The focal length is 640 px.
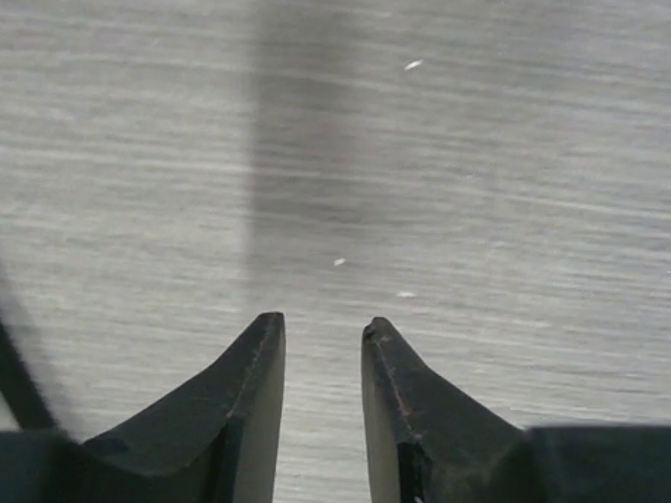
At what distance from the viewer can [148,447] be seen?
0.239 feet

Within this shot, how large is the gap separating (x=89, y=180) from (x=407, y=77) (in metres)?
0.09

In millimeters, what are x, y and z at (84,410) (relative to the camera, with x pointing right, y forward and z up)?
(-80, 203, -51)

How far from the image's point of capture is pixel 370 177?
0.17m

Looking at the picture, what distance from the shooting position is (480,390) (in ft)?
0.64

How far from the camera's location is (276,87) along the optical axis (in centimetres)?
16.7

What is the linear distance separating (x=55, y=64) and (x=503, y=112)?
0.12 meters

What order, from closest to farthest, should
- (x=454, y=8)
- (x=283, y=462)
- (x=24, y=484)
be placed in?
(x=24, y=484), (x=454, y=8), (x=283, y=462)

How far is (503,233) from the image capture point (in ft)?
0.58

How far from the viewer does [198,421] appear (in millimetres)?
83

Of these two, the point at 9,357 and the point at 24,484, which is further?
the point at 9,357

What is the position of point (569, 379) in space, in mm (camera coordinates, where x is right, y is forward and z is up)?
(71, 193, -39)

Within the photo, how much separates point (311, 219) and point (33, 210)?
0.262ft

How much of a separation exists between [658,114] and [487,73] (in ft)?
0.15

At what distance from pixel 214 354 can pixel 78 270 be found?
47mm

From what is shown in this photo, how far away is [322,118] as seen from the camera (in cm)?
16.9

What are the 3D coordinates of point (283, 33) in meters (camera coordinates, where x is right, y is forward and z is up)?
(-0.013, 0.162, 0.056)

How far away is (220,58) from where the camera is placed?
165mm

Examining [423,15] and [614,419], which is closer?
[423,15]

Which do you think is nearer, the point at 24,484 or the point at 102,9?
the point at 24,484

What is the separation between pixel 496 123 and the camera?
0.17 meters

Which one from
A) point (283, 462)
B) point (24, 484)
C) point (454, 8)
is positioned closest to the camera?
point (24, 484)

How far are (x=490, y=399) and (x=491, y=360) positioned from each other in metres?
0.01
